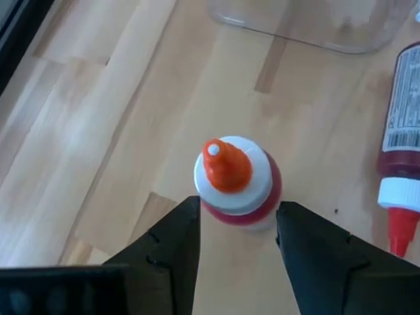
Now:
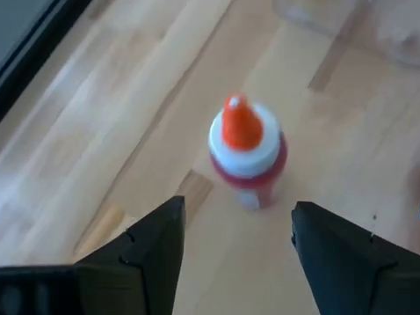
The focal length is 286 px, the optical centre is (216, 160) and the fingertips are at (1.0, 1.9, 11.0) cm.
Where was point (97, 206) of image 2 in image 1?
[64, 242]
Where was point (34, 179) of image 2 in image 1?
[0, 222]
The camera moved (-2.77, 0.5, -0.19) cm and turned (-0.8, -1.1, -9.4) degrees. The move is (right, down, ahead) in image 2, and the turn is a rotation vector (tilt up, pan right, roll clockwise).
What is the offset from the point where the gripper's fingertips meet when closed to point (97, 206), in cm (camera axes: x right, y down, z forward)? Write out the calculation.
In image 1: (64, 242)
Lens distortion: small
Without the rotation = (64, 242) rotated by (0.8, 1.1, 9.4) degrees = (61, 212)
Parallax in x = 61 - 97 = -36 px
Pixels from centre = 61 - 216 = -155 px
Depth = (focal length * move right - pixels from centre * move ahead) / parallax = (286 * (-2.77) - (-155) * (-0.19)) / (-36) = (-792.22 - 29.45) / (-36) = -821.67 / (-36) = 22.8 cm
Right of the camera = (x - centre x) * depth / focal length = (97 - 216) * 22.8 / 286 = -9.5 cm
Down from the camera = (y - centre y) * depth / focal length = (206 - 160) * 22.8 / 286 = 3.7 cm
From the fingertips = (right, down, depth) - fingertips = (-9.5, 3.7, 22.8) - (1.0, 1.9, 11.0) = (-10.5, 1.8, 11.8) cm
Would the fingertips close on that exact spot? no
